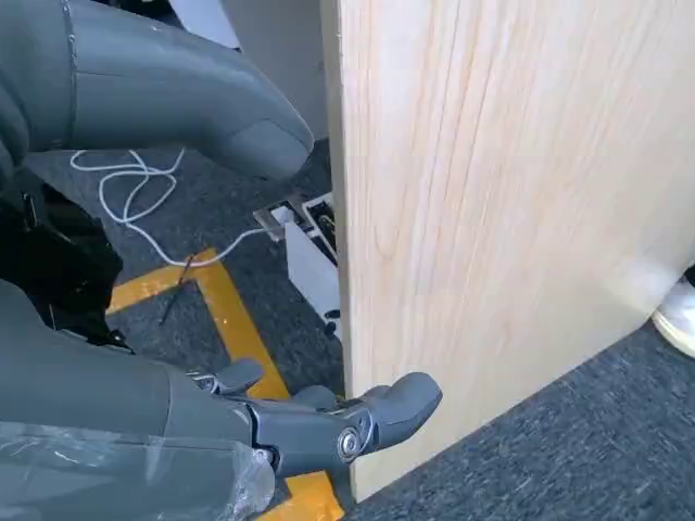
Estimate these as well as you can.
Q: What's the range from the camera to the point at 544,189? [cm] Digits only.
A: 35.4
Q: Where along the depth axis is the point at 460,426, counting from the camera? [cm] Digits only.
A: 65.0
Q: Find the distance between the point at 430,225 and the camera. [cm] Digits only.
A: 30.7
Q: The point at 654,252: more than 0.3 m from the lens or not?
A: Yes.
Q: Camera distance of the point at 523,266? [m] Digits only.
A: 0.420
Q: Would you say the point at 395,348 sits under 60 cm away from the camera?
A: Yes.
